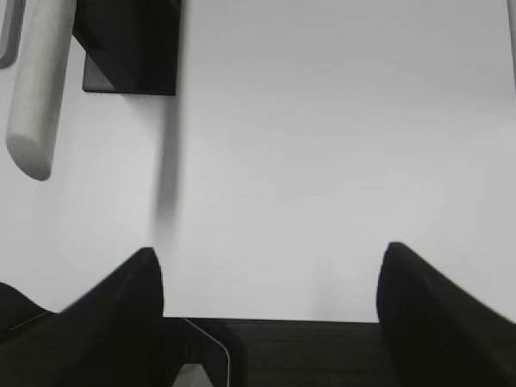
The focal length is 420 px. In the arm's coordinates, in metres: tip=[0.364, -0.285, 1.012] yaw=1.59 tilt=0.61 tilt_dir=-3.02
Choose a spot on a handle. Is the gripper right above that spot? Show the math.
Handle: at (33, 121)
Spot straight below the gripper: (287, 271)
Gap right in the picture ≈ -0.122 m
Gap up in the picture ≈ 0.077 m
Picture right, in the arm's axes = (cos(yaw), sin(yaw)) = (cos(1.59), sin(1.59)) = (-0.019, 1.000)
Picture up, in the arm's axes = (-sin(yaw), cos(yaw)) = (-1.000, -0.019)
Move = gap right · picture right + gap up · picture up = -0.122 · (-0.019, 1.000) + 0.077 · (-1.000, -0.019) = (-0.075, -0.123) m
New position = tip + move = (0.364, -0.285) + (-0.075, -0.123) = (0.289, -0.408) m
Length of the move = √((-0.075)² + (-0.123)²) = 0.144 m
Lined up (within 0.02 m)? 0.144 ≥ 0.02, so no
